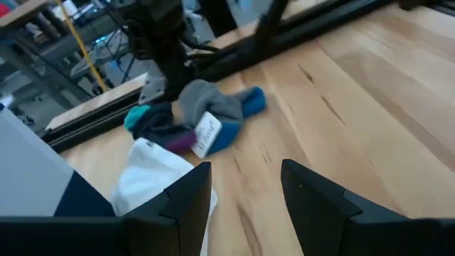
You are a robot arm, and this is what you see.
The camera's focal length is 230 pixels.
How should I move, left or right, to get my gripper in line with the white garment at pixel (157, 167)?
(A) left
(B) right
(A)

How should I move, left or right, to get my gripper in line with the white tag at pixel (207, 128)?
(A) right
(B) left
(B)

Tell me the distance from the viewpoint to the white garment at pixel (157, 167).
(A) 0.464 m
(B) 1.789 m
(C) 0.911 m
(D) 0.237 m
(D)

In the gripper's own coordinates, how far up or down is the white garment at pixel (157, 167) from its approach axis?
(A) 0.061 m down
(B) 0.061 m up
(A)

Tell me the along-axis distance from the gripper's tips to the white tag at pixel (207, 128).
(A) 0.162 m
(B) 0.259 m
(A)

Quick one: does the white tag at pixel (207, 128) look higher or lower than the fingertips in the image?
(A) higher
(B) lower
(A)

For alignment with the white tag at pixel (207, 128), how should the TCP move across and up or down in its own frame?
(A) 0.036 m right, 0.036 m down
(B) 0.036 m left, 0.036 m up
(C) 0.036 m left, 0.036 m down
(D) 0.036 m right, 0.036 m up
(C)

